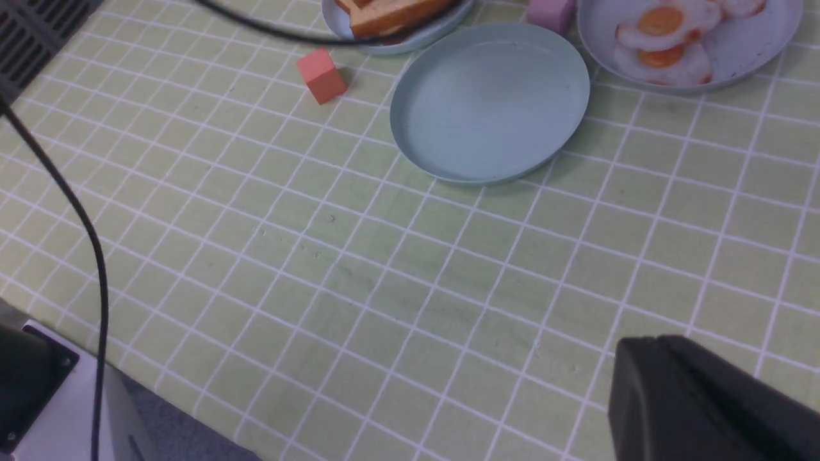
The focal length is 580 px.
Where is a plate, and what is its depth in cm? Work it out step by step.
Location: (488, 107)
Opposite edges: (423, 169), (557, 34)
Span in the image = √((557 - 423)² + (169 - 34)²) = 190 px
Physical span ≈ 18.1 cm
Depth = focal length × physical span / span in the image = 580 × 18.1 / 190 = 55.3 cm
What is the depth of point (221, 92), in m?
0.67
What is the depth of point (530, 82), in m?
0.56
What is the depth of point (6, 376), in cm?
47.6
